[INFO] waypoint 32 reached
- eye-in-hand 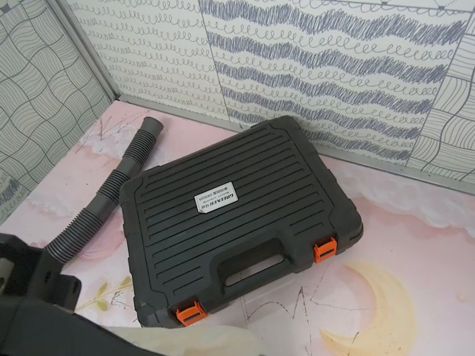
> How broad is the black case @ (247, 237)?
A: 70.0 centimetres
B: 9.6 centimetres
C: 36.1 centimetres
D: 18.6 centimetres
C: 36.1 centimetres
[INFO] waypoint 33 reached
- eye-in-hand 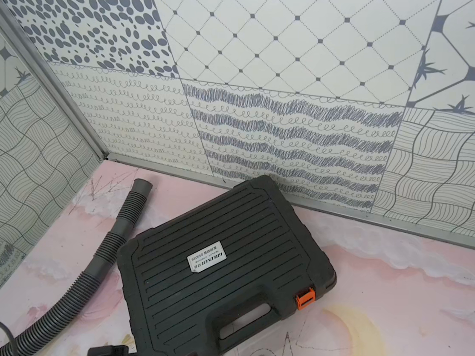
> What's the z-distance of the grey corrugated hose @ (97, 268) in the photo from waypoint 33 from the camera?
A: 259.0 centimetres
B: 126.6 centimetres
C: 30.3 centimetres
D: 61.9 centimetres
D: 61.9 centimetres
